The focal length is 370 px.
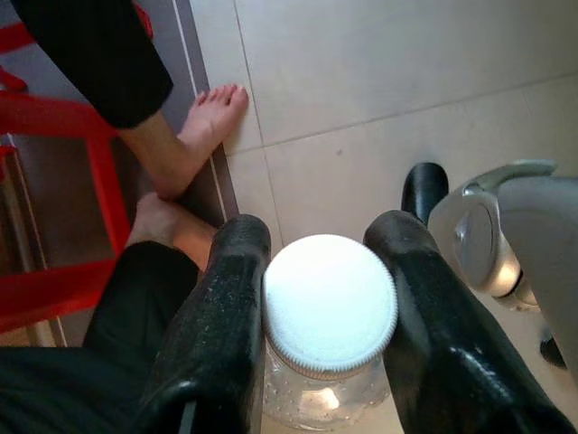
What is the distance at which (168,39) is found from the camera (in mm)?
685

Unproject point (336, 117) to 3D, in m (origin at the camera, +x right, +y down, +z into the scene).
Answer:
(0.076, -0.162, 0.624)

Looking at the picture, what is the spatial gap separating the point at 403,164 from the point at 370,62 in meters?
0.177

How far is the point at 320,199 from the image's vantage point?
0.642 metres

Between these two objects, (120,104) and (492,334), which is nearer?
(492,334)

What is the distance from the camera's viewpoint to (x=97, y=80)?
1.369 ft

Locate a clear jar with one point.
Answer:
[326, 380]

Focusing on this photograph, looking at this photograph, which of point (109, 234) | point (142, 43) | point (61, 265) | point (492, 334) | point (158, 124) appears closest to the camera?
point (492, 334)

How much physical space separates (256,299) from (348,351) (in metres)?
0.020

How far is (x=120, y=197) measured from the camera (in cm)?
63.2

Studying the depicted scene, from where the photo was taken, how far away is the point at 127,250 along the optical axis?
0.503 meters

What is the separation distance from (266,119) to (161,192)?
0.226 m

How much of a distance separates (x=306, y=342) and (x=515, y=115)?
644mm

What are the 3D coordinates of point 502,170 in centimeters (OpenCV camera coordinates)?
(16.1, -3.2, 27.8)

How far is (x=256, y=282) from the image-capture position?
0.070 meters

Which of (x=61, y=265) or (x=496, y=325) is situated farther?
(x=61, y=265)

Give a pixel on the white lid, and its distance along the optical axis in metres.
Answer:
(330, 303), 0.071 metres

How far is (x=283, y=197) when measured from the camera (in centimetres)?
65.5

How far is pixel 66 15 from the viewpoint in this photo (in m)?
0.355

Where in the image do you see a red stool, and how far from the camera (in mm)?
(107, 181), 614 mm
